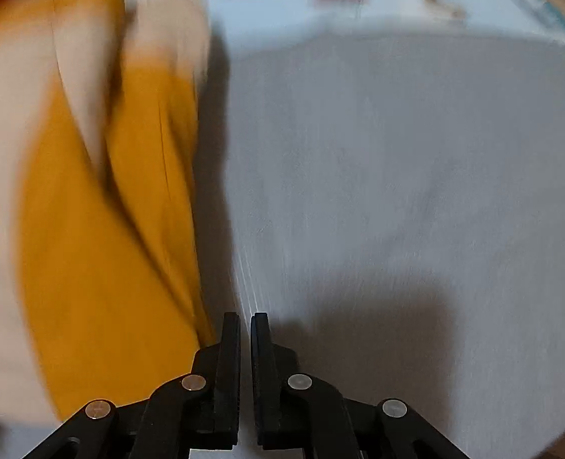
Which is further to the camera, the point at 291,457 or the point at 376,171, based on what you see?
the point at 376,171

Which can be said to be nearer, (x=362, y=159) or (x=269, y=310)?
(x=269, y=310)

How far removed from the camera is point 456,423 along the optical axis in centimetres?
14.1

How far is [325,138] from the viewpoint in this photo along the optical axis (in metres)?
0.20

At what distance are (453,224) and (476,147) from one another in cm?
7.2

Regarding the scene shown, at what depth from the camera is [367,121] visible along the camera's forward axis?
0.20 m

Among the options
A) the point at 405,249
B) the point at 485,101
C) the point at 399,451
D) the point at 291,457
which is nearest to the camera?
the point at 399,451

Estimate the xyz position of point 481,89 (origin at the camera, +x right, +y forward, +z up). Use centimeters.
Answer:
(18.2, 21.5, 12.4)

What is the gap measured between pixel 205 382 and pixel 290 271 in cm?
10.2

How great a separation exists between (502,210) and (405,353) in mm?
123

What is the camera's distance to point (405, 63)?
22.1 cm

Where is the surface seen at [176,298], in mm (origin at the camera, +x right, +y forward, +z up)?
(-44, 123, -29)

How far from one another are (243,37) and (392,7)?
167 mm

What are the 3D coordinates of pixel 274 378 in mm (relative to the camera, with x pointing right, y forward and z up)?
(-1, 79, -41)

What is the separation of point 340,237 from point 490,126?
168 mm

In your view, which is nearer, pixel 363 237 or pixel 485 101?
pixel 363 237

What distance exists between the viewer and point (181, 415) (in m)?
0.06

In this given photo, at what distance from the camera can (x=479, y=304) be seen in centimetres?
16.3

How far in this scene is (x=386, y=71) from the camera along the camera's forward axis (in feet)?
0.71

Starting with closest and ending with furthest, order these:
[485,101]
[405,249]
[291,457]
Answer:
1. [291,457]
2. [405,249]
3. [485,101]

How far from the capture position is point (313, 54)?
0.22 m

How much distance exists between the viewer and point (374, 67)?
21.9 centimetres

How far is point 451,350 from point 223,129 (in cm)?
20.3
